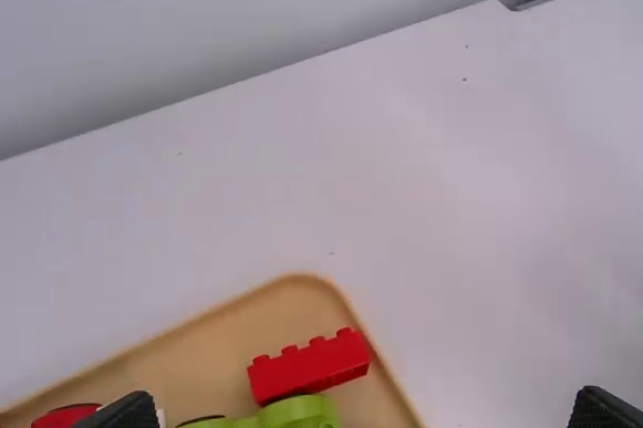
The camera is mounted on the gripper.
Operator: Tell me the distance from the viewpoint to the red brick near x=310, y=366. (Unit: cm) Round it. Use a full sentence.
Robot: From the viewpoint of this photo, the red brick near x=310, y=366 is 23 centimetres away.
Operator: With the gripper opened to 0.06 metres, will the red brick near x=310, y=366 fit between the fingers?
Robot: yes
